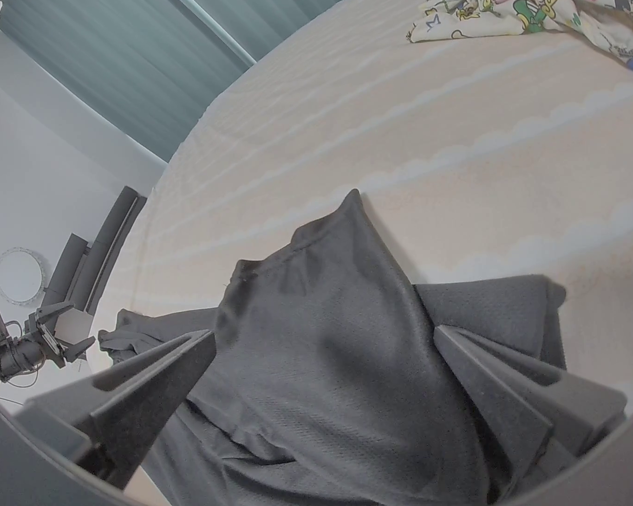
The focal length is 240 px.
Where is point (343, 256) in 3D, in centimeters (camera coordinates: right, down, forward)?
(1.7, 0.2, 15.1)

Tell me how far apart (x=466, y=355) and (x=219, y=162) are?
0.504m

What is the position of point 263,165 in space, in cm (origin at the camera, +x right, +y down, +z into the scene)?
(-7.2, -11.5, 30.5)

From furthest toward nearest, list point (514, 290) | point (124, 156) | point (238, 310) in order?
point (124, 156)
point (238, 310)
point (514, 290)

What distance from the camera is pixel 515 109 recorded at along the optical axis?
11.6cm

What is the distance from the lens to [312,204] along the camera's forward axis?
8.16 inches

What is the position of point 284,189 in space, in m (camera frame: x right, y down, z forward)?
(-0.034, -0.067, 0.247)

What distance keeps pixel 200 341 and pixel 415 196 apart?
14.3cm

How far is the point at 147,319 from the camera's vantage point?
32.2cm

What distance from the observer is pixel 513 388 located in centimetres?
5.1

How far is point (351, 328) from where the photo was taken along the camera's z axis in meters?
0.124

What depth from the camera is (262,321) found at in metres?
0.165

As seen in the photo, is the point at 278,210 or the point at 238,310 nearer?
the point at 238,310

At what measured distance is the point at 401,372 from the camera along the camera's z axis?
0.099 m

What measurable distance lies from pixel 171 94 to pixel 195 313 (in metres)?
2.044

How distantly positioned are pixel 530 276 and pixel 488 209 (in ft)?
0.145

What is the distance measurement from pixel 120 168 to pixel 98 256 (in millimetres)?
852

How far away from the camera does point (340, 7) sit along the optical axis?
57.1 cm

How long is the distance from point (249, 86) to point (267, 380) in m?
0.879

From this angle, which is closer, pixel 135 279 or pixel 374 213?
pixel 374 213

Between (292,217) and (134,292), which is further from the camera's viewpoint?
(134,292)

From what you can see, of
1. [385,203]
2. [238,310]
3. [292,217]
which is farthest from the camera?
[292,217]

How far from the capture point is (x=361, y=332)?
0.120 metres
